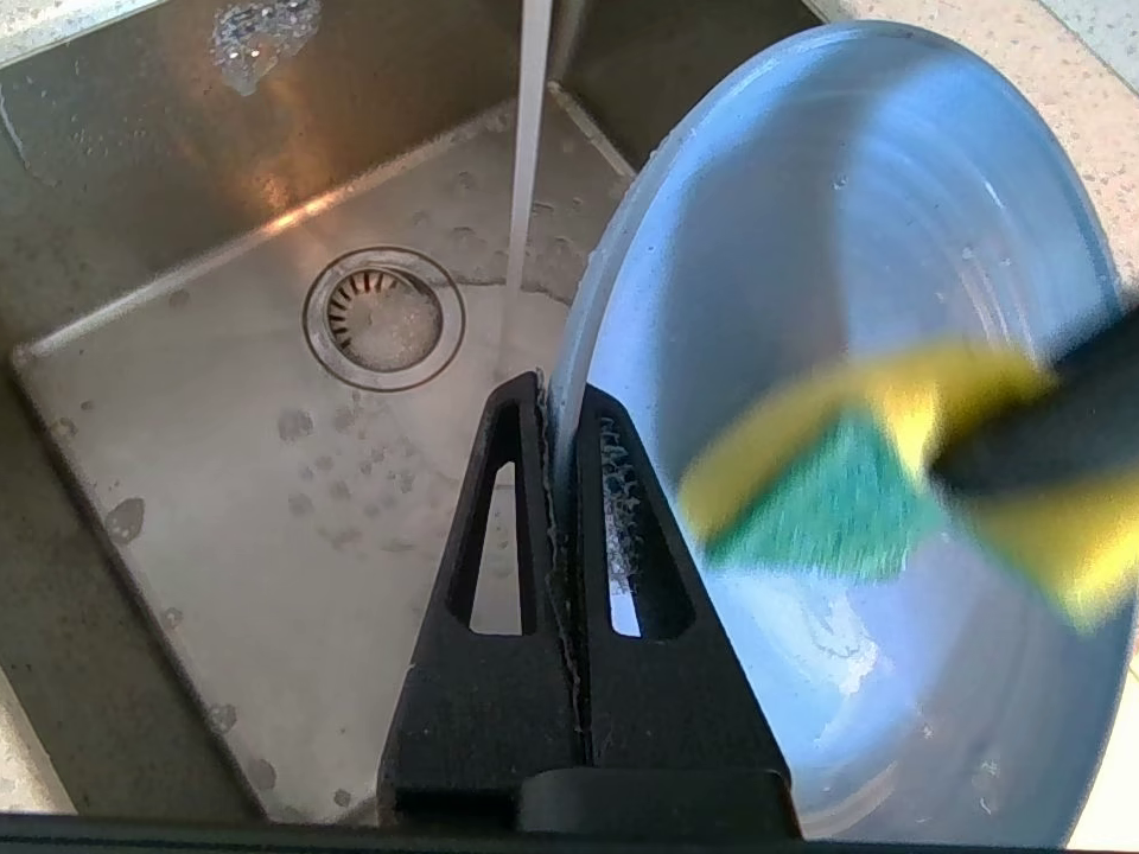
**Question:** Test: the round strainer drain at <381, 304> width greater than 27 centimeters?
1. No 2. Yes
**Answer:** 1. No

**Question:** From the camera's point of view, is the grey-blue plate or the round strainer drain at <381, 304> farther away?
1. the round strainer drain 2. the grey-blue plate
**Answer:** 1. the round strainer drain

